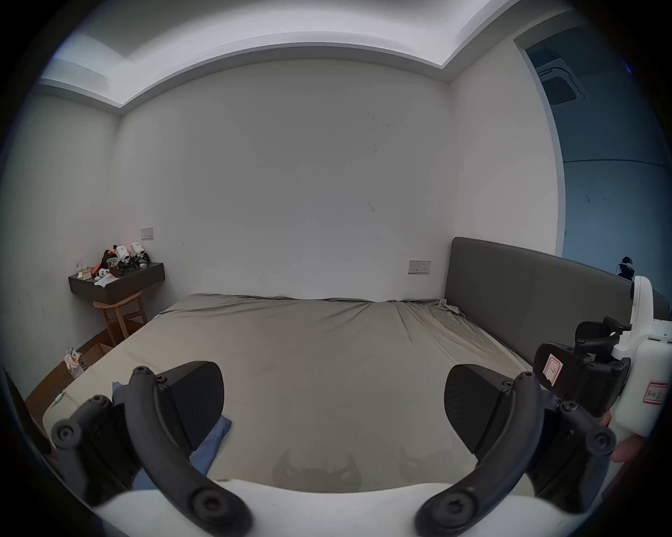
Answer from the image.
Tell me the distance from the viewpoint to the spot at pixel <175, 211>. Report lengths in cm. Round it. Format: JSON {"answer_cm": 114}
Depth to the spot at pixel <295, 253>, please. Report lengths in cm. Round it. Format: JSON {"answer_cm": 129}
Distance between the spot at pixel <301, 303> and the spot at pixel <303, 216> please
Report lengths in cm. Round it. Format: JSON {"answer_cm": 57}
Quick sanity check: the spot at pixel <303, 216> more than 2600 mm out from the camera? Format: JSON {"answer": false}
